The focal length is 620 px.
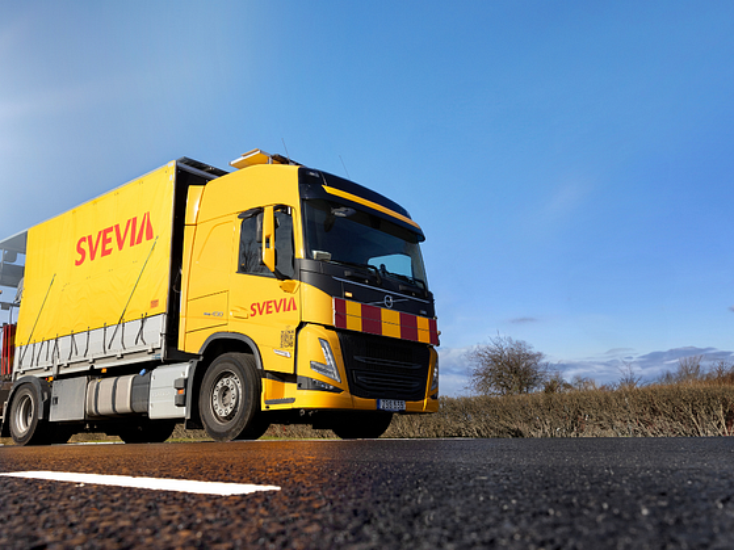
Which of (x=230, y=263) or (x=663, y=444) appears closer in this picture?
(x=663, y=444)

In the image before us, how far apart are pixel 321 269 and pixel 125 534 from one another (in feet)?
19.6

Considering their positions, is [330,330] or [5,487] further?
[330,330]

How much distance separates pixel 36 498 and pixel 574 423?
41.7ft

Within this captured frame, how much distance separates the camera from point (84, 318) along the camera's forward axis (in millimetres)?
10346

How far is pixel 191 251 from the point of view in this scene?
8.84m

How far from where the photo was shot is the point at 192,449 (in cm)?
561

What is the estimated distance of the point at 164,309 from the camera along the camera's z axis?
877cm

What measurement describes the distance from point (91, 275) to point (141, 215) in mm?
1666

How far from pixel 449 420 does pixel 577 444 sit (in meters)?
10.1

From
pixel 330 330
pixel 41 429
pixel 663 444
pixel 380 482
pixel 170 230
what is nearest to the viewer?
pixel 380 482

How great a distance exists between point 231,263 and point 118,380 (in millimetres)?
3153

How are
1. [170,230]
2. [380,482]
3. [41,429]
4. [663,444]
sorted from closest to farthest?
[380,482], [663,444], [170,230], [41,429]

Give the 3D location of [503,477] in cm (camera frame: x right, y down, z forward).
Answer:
(54, 80, 245)

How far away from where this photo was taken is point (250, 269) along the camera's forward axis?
7.84 meters

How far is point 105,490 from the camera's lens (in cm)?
232

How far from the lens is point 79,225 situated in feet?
36.0

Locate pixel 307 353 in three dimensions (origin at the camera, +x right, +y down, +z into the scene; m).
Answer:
(-0.69, 0.92, 7.20)

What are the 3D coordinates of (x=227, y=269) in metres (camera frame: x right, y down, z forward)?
(-1.85, -0.07, 8.18)

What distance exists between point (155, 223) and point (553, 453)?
23.0 feet

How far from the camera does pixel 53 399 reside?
10863mm

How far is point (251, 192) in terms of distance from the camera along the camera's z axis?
27.2 feet

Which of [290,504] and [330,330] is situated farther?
[330,330]
